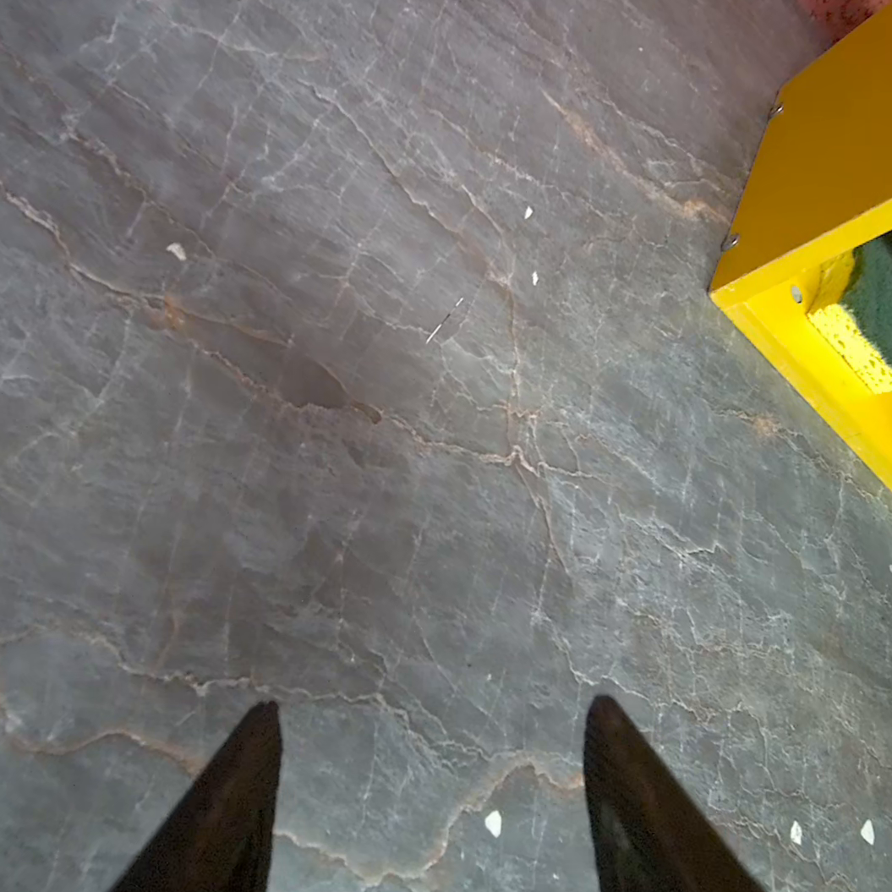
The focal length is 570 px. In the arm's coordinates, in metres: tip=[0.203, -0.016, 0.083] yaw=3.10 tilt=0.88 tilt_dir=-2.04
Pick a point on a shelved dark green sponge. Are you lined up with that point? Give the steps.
Shelved dark green sponge: at (870, 312)
Where the gripper would land if lowered straight down: (301, 681)
Gap right in the image ≈ 0.274 m
Gap up in the image ≈ 0.151 m
Image right, in the arm's axes = (cos(yaw), sin(yaw)) = (cos(3.10), sin(3.10)) = (-0.999, 0.042)
Image up, in the arm's axes = (-sin(yaw), cos(yaw)) = (-0.042, -0.999)
Move = gap right × image right + gap up × image up = 0.274 × (-0.999, 0.042) + 0.151 × (-0.042, -0.999) = (-0.280, -0.139) m
Target = tip + move = (0.203, -0.016) + (-0.280, -0.139) = (-0.077, -0.155) m
Length of the move = √((-0.280)² + (-0.139)²) = 0.313 m
Lined up (within 0.02 m)? 0.313 ≥ 0.02, so no
